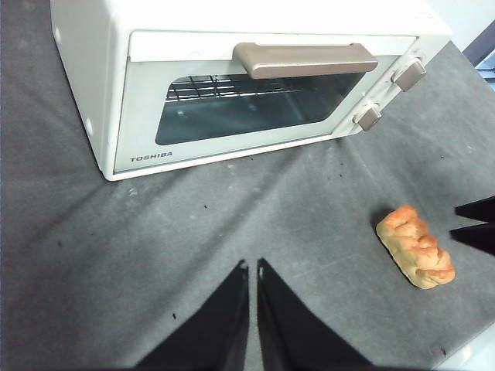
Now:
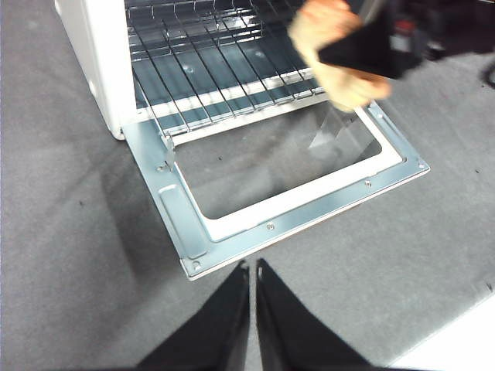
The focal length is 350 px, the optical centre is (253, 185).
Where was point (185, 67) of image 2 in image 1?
[179, 111]
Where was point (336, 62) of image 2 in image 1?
moved
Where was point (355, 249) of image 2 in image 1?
[328, 308]
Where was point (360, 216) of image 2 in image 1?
[333, 274]
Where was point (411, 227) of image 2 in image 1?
[378, 289]
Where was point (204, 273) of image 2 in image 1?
hidden
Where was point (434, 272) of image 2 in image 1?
[397, 335]
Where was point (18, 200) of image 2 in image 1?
out of view
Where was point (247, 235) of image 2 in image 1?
hidden
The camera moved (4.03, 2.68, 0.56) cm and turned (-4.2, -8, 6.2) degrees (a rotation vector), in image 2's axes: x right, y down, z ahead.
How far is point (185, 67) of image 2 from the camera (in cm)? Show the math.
Same point in image 1: (179, 111)
Lens distortion: small
Corrected for the turn = (179, 111) rotated by (4.2, 8, -6.2) degrees = (219, 91)
Disparity in x = 219 - 185 = 34 px
Pixels from centre = 219 - 253 = -34 px
Depth = (focal length * move right - pixels from centre * move ahead) / disparity = (350 * 4.03 - (-34) * 0.56) / 34 = (1410.5 - (-19.04)) / 34 = 1429.54 / 34 = 42.0 cm
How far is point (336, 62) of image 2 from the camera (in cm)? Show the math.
Same point in image 1: it moved, so can't triangulate
Depth by eye ≈ 30.0 cm
